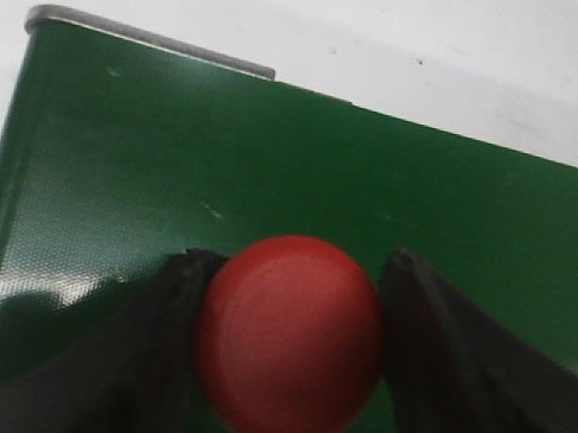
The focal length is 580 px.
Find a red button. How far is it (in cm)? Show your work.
Pixel: (290, 335)
Endpoints: (195, 343), (381, 343)
Apparent span = 381 - 195 = 186 px
Real span ≈ 3.6 cm
Depth = focal length × real span / apparent span = 580 × 3.6 / 186 = 11.2 cm
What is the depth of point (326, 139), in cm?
20.8
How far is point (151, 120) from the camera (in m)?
0.184
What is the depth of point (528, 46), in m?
0.359
